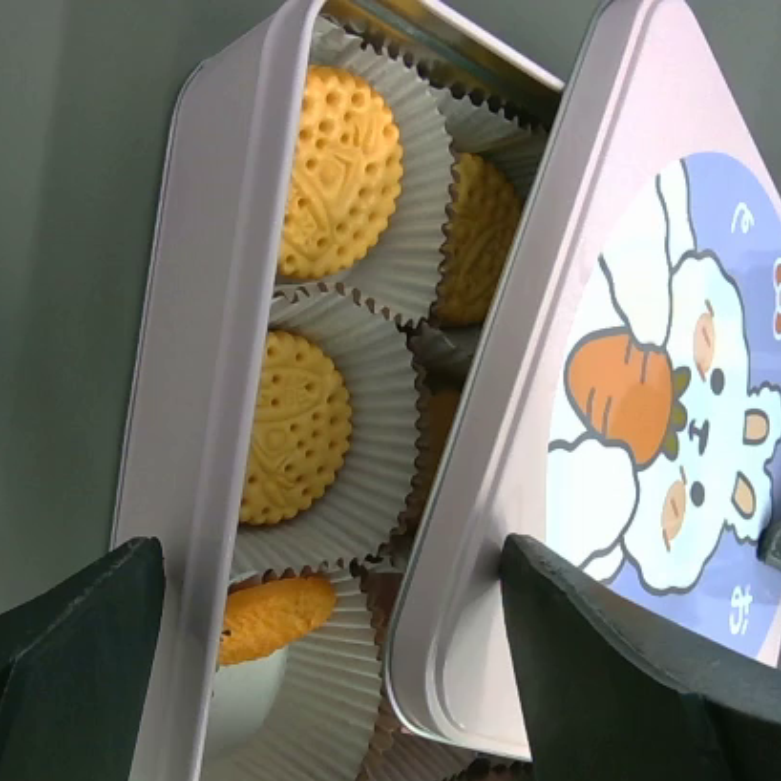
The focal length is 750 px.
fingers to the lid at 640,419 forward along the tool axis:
4.3 cm
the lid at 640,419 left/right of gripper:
right
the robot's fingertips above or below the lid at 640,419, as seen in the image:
below
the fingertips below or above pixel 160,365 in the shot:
below
